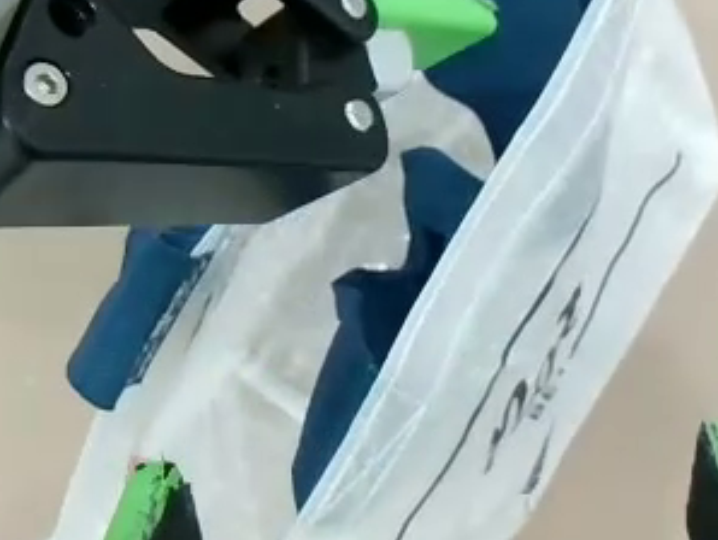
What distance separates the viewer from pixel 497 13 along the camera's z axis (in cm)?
17.4

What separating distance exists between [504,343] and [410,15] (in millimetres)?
91

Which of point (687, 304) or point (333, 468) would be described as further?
point (687, 304)

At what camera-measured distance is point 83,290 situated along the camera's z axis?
1.589 ft

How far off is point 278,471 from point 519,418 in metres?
0.222

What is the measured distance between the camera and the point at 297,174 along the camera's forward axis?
0.375 feet

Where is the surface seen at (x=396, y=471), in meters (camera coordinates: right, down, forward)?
(0.008, 0.044, 0.188)

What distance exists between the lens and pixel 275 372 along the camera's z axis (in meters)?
0.454

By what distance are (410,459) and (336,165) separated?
0.312 ft

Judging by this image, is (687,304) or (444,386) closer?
(444,386)

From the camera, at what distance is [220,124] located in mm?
105

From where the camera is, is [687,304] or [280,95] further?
[687,304]

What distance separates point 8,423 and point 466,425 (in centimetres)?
35.9

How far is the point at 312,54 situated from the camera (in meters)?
0.125

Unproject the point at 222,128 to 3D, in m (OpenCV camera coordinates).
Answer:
(-0.017, -0.017, 0.105)

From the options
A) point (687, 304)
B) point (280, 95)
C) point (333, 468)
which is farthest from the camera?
point (687, 304)

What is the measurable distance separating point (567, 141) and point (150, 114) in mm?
107

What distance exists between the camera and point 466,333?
187 mm

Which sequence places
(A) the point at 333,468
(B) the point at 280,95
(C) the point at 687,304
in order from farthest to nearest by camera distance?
(C) the point at 687,304, (A) the point at 333,468, (B) the point at 280,95

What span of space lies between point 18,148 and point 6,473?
443mm

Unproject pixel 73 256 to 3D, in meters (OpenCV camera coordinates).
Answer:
(-0.166, -0.007, 0.489)

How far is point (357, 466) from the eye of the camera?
172 mm

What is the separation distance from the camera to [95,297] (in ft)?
1.582
